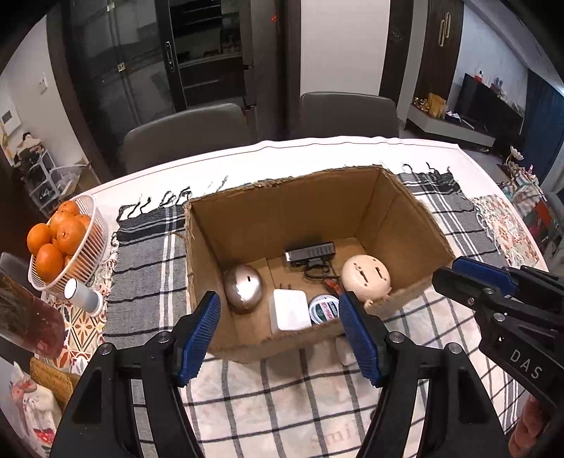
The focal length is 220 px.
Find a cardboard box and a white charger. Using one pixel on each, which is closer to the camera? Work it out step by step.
Cardboard box: at (359, 209), depth ≈ 29.2 cm
White charger: at (288, 307), depth ≈ 25.2 cm
Compare the depths: 25.2 < 29.2
Answer: white charger
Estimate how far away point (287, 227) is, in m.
0.279
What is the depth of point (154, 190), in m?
0.448
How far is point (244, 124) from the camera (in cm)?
50.8
